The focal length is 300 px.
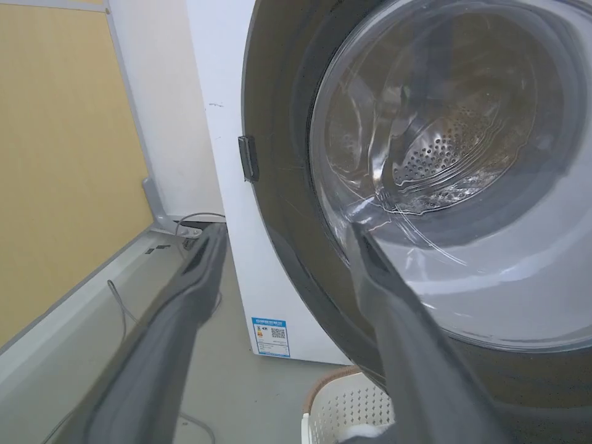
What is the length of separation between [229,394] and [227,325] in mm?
185

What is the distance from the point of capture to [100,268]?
2.936 ft

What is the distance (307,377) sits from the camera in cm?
62.2

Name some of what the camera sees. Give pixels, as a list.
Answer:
- door (280, 243)

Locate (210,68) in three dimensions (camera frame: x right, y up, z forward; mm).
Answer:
(-108, 193, 367)

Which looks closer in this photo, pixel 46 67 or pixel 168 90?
pixel 46 67

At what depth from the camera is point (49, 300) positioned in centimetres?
74.8

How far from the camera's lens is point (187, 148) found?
1014 millimetres

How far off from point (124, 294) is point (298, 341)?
0.61 m

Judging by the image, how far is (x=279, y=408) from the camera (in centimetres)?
57.5

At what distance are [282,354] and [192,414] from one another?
0.20m

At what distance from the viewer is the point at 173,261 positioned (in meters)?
1.03

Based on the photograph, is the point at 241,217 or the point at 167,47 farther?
the point at 167,47

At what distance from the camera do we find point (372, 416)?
0.50 meters

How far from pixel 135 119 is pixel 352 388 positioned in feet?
3.30

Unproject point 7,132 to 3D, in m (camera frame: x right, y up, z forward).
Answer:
(-0.638, 0.197, 0.622)

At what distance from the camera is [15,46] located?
611 millimetres

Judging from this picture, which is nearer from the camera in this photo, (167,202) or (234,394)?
(234,394)
